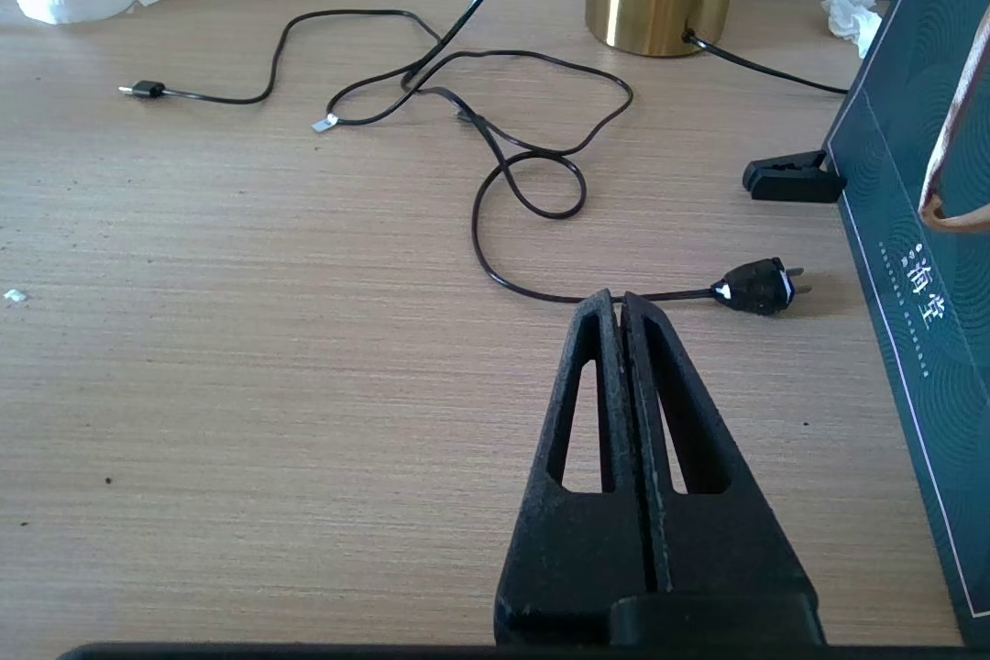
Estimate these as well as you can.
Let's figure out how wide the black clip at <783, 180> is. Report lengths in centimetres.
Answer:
About 3.3 centimetres across.
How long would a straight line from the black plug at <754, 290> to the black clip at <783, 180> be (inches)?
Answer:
My estimate is 4.2 inches.
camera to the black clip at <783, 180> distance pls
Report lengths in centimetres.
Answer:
42.3 centimetres, roughly.
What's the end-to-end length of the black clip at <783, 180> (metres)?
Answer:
Probably 0.070 metres.
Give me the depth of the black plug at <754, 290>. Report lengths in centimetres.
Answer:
Depth: 36.7 centimetres.
